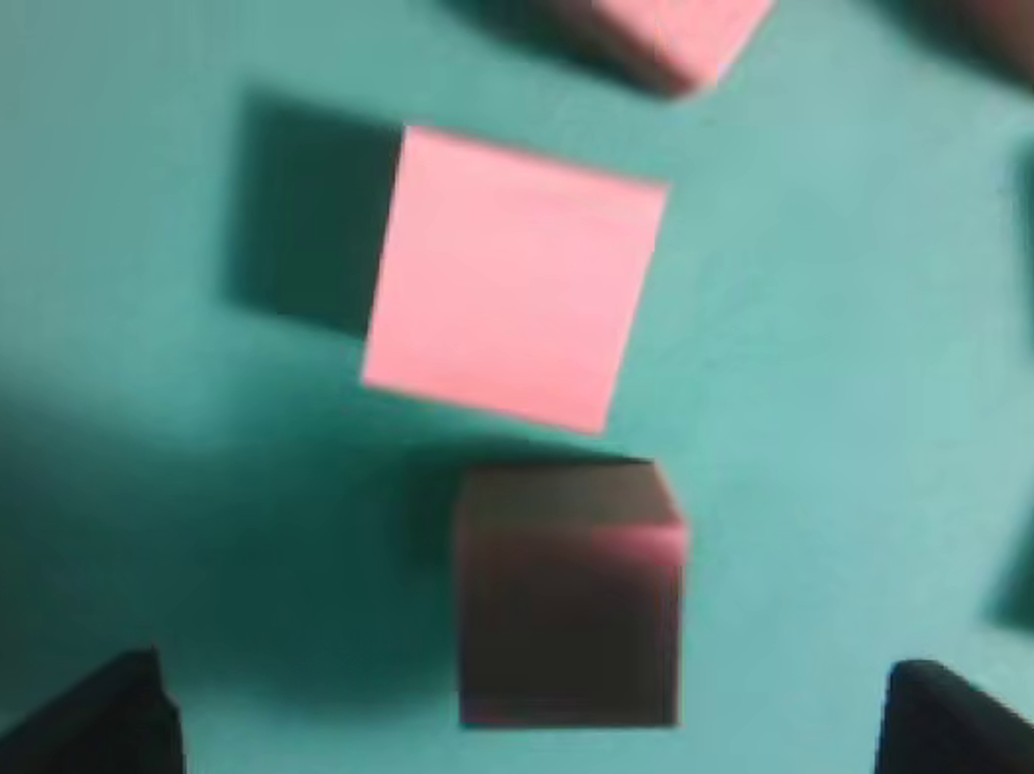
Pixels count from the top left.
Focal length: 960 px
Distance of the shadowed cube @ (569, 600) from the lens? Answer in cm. Around 12.3 cm
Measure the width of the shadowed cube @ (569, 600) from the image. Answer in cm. Around 2.9 cm
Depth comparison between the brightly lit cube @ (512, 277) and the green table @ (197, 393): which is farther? The green table
